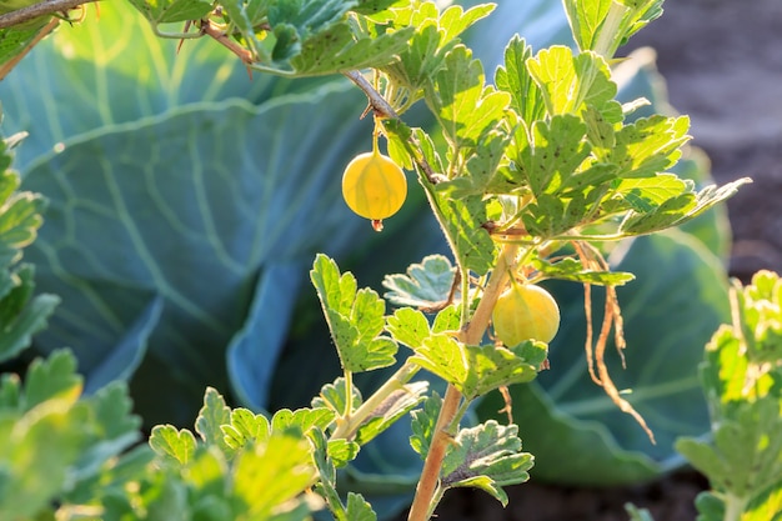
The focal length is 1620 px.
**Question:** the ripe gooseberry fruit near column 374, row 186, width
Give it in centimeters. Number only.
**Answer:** 1.5

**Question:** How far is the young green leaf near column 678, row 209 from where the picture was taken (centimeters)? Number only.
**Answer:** 35.5

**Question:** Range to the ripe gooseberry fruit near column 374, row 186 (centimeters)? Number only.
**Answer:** 37.6

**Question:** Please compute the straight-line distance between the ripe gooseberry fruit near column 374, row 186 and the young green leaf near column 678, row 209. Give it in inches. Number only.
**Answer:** 2.8

